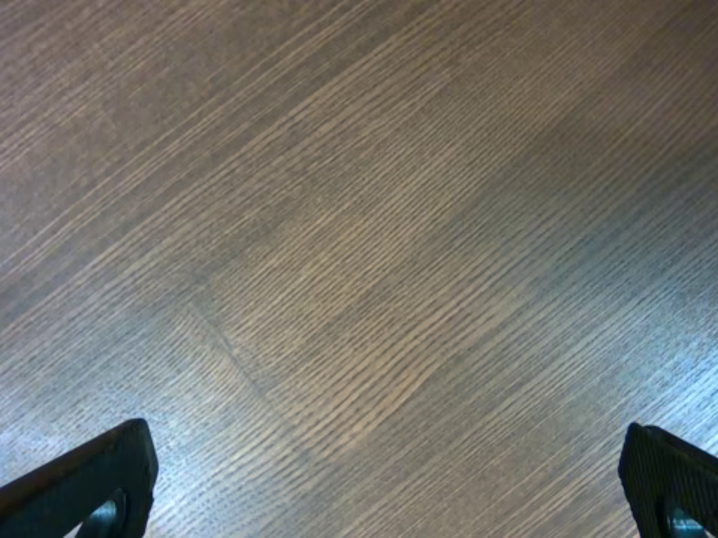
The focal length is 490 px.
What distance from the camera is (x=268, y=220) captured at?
23.4 centimetres

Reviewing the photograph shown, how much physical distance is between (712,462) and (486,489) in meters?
0.169

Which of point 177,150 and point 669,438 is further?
point 177,150

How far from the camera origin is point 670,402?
0.721 feet

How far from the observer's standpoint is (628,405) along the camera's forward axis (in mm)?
221

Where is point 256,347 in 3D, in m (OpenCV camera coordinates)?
(-0.047, 0.037, 0.231)

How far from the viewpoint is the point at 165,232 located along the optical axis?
0.774ft

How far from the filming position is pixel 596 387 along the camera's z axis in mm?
222

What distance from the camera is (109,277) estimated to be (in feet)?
0.774

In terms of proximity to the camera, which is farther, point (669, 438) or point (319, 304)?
point (319, 304)

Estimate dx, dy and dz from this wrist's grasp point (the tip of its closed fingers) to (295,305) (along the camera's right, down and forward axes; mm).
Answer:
(-37, -17, 137)

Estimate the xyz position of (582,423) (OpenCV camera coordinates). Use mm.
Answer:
(106, 73, 222)

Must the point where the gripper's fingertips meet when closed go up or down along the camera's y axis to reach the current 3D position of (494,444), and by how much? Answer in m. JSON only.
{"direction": "down", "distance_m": 0.048}

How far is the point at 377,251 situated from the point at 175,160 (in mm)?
105

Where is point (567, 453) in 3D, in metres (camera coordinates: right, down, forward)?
(0.098, 0.087, 0.221)

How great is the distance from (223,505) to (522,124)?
0.751ft

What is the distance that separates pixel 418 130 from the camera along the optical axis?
233 mm

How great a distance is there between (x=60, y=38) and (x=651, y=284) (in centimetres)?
30.9

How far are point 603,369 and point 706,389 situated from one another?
52 mm

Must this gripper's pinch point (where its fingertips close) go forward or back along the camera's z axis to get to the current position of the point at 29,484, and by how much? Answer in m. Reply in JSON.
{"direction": "back", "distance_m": 0.025}

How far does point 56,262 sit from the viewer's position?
9.35 inches

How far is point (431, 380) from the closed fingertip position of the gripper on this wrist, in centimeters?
13.6

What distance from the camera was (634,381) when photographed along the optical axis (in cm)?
22.1
